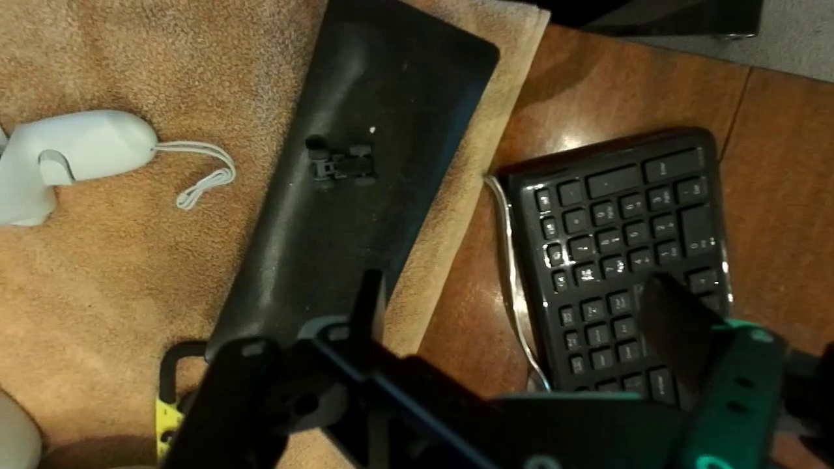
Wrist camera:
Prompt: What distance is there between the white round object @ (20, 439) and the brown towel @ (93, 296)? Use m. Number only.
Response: 0.113

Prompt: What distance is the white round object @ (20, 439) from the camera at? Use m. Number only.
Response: 0.337

